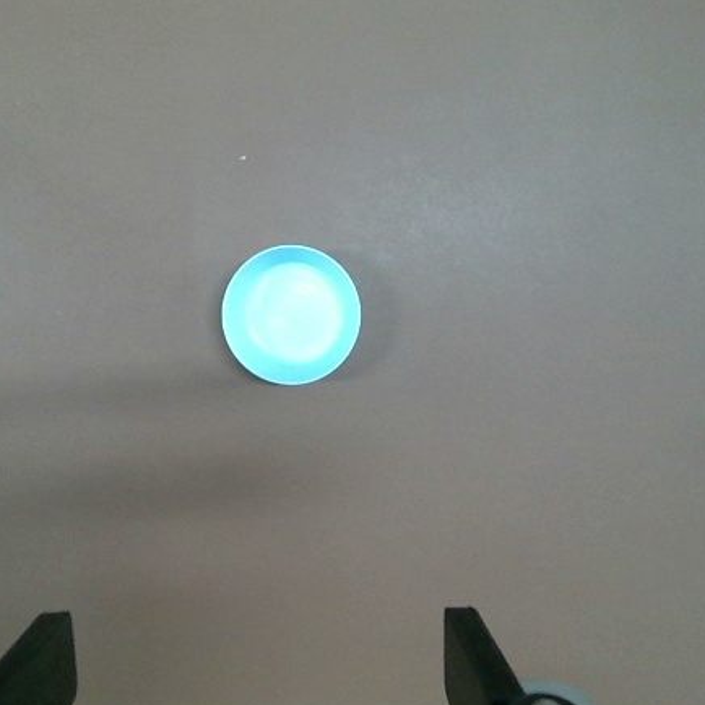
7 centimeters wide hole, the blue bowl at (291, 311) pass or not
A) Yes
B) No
B
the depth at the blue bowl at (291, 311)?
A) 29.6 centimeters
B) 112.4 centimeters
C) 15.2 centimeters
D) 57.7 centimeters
D
